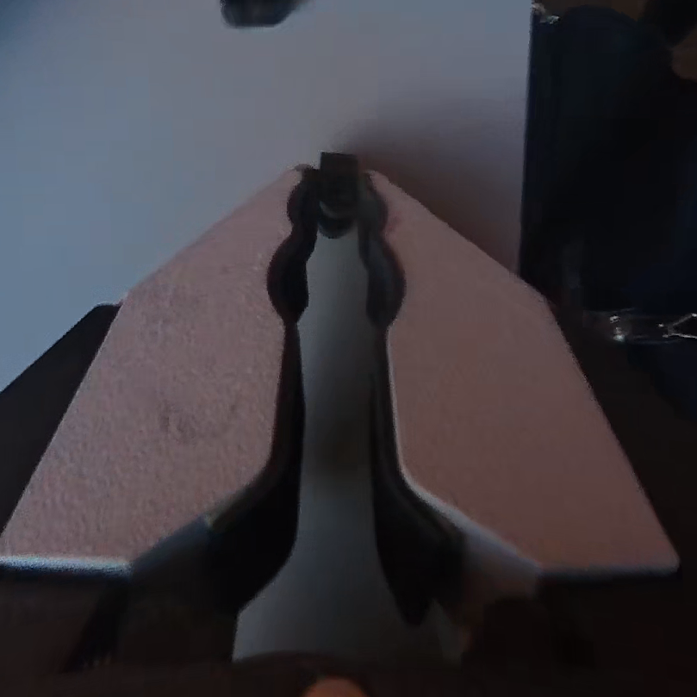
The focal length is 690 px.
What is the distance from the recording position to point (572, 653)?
6.4 centimetres

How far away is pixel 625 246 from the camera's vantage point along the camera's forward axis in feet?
0.911

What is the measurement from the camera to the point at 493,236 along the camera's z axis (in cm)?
16.5

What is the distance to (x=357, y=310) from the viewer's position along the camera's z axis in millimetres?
158

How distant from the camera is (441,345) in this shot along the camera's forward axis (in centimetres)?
9.0

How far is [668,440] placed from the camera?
0.260 feet

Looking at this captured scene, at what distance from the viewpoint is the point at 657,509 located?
2.87 inches

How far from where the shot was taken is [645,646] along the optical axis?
63mm

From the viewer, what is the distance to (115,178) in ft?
0.499
